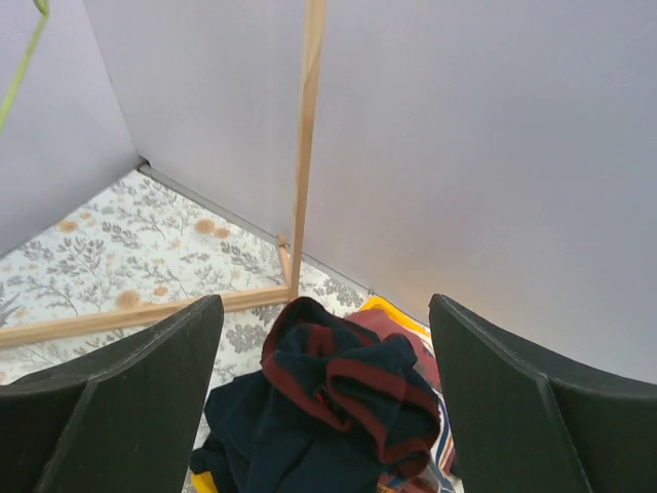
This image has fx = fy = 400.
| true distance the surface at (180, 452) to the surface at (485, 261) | 0.540 m |
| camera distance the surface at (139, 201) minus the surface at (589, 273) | 0.337 m |
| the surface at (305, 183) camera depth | 0.494 m |
